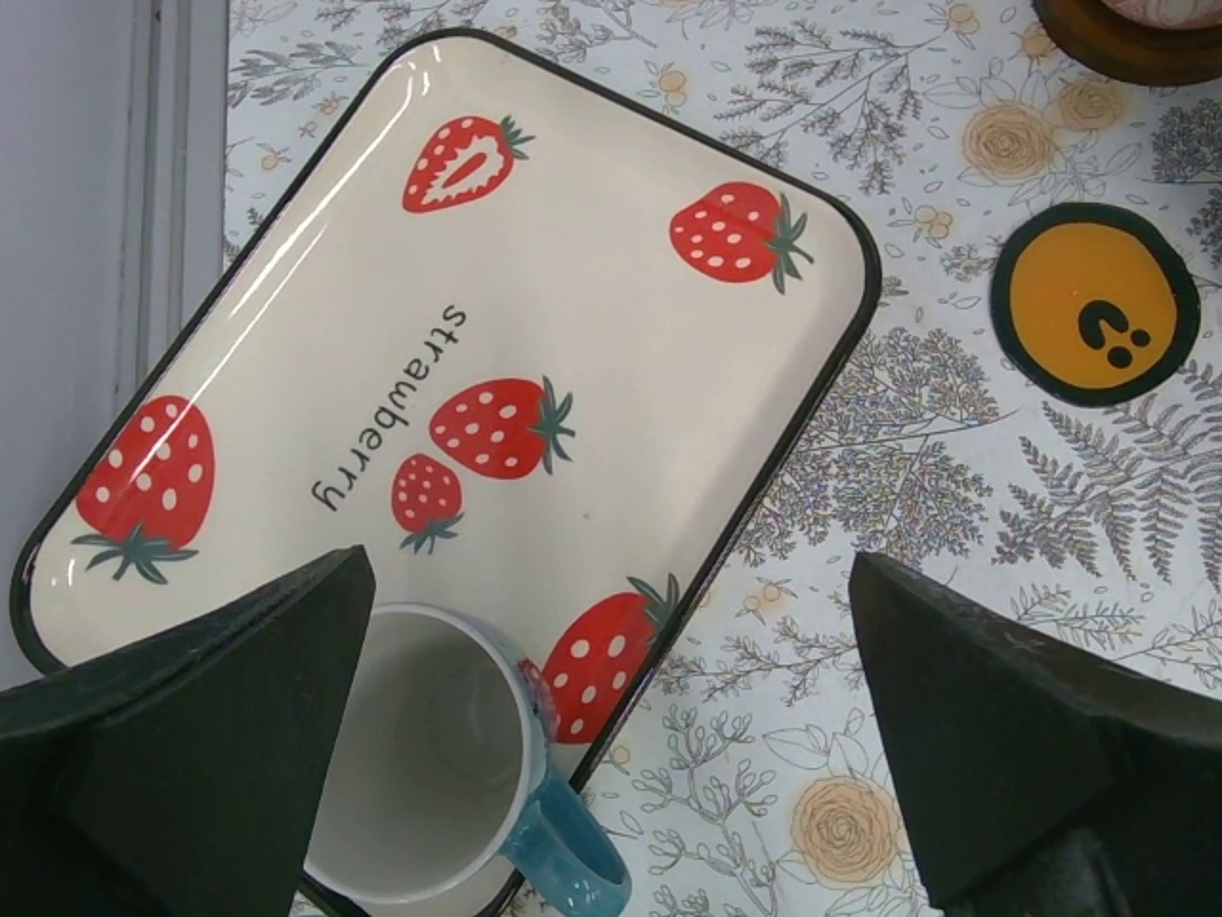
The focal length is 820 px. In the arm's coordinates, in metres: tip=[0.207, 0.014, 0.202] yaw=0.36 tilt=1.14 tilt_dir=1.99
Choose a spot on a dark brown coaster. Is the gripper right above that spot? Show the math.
Dark brown coaster: pixel (1140, 56)
Where the gripper would land: (672, 632)
Gap right in the picture ≈ 0.211 m
Gap up in the picture ≈ 0.246 m
Picture right, in the arm's axes = (cos(yaw), sin(yaw)) = (cos(0.36), sin(0.36)) = (0.936, 0.352)
Picture up, in the arm's axes = (-sin(yaw), cos(yaw)) = (-0.352, 0.936)
Move = gap right × picture right + gap up × picture up = 0.211 × (0.936, 0.352) + 0.246 × (-0.352, 0.936) = (0.111, 0.305) m
New position = tip + move = (0.207, 0.014) + (0.111, 0.305) = (0.318, 0.319) m
Distance to move = √(0.111² + 0.305²) = 0.325 m
Lined up (within 0.02 m)? 0.325 ≥ 0.02, so no
